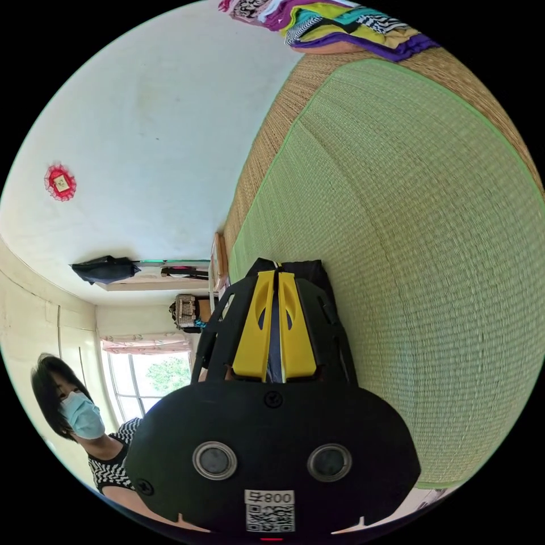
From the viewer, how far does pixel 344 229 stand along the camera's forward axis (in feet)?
0.682

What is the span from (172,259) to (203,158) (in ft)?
3.385

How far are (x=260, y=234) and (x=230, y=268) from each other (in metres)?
0.474

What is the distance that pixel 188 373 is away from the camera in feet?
8.238

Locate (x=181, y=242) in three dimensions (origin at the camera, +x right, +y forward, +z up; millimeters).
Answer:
(-708, 1073, 268)

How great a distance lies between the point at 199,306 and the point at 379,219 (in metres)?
2.636

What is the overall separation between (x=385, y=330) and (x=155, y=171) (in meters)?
0.934

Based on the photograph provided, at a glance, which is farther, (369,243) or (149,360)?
(149,360)

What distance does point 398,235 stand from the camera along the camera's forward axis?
0.454ft

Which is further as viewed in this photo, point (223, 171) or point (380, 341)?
point (223, 171)

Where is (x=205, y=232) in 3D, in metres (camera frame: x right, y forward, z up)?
(-0.491, 1.038, 0.317)

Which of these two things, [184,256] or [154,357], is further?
[154,357]

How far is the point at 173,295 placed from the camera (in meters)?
2.233

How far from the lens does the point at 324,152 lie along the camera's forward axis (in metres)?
0.217

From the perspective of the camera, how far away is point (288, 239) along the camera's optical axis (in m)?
0.351

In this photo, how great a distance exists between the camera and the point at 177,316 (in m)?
2.120

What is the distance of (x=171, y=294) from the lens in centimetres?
220.8

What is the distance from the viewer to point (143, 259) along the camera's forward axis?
1.152 m

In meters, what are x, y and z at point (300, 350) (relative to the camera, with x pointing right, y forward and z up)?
(0.011, 0.068, -0.033)

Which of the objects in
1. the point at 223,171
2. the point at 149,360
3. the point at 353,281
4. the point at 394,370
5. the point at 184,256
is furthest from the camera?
the point at 149,360

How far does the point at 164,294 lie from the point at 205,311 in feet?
2.334

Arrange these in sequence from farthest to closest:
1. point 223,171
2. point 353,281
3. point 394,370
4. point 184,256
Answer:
1. point 184,256
2. point 223,171
3. point 353,281
4. point 394,370

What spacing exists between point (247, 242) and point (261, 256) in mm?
158
